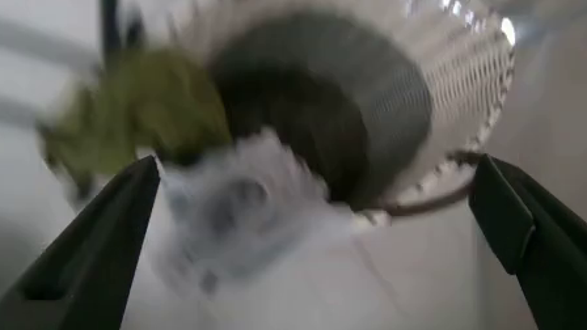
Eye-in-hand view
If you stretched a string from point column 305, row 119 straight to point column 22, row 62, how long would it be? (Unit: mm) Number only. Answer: 545
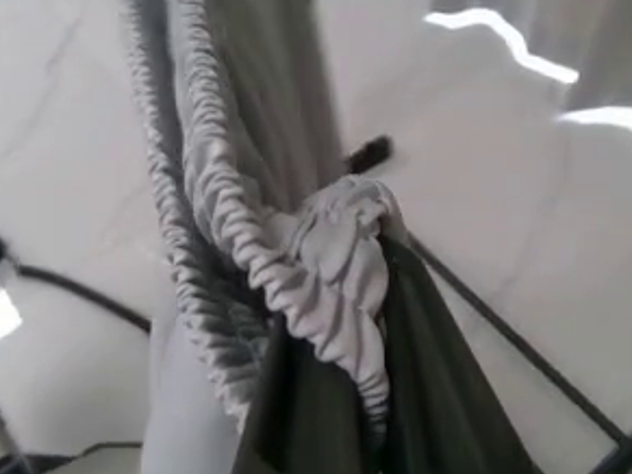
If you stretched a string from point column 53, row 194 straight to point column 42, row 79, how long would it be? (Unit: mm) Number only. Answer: 361
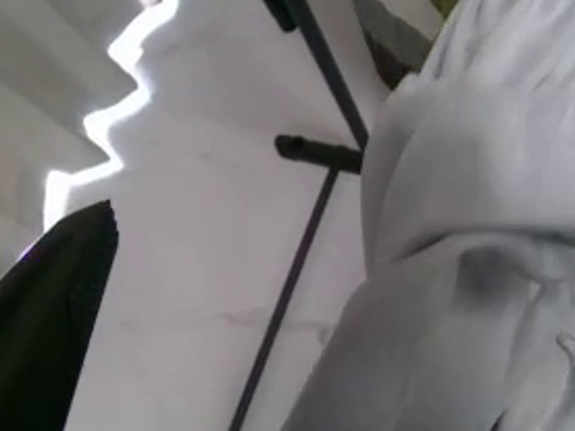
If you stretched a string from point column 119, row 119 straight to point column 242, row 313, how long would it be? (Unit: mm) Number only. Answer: 531
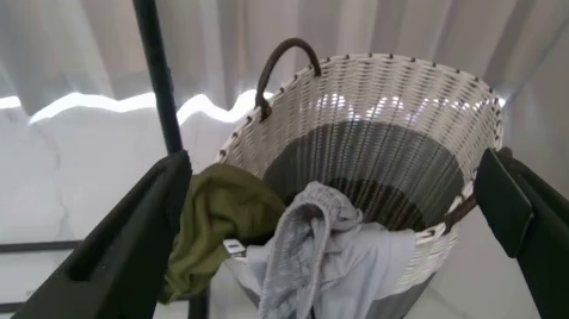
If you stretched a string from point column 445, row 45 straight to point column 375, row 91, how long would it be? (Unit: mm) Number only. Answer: 579
